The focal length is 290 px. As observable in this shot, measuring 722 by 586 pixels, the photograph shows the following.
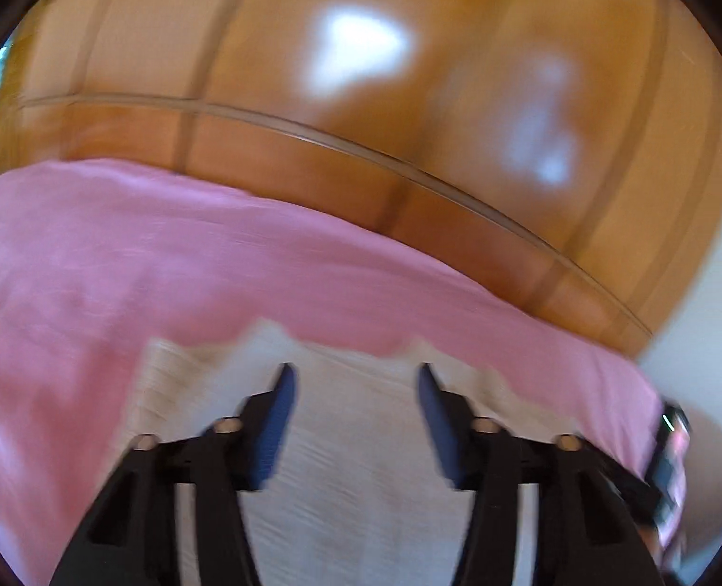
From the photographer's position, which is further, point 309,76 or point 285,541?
point 309,76

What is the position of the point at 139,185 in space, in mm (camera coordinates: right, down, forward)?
(-336, -166, 325)

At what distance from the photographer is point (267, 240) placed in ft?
1.107

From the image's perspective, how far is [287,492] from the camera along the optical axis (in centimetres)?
13.6

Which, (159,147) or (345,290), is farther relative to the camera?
(159,147)

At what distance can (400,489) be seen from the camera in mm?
161

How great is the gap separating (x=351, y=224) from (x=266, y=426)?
1.328 feet

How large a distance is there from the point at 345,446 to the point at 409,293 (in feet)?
0.779

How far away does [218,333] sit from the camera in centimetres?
21.8

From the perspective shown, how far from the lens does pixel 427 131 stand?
380 mm

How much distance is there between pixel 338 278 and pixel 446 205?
0.238 metres

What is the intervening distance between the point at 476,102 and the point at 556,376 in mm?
441

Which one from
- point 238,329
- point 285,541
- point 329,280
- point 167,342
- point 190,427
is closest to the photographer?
point 285,541

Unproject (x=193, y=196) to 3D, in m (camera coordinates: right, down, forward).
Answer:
(-0.241, -0.139, 0.353)

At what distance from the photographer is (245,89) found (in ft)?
1.108

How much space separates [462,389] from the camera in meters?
0.254

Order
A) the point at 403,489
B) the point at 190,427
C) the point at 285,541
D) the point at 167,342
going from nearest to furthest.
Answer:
the point at 285,541, the point at 190,427, the point at 403,489, the point at 167,342

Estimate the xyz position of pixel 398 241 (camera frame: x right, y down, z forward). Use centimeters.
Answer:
(6.4, -8.9, 49.2)

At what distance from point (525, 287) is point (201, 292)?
576 millimetres

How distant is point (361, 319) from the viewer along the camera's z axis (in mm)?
300

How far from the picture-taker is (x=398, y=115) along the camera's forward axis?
368 millimetres

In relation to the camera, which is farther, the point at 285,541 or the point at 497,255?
the point at 497,255

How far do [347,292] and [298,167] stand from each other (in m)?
0.233
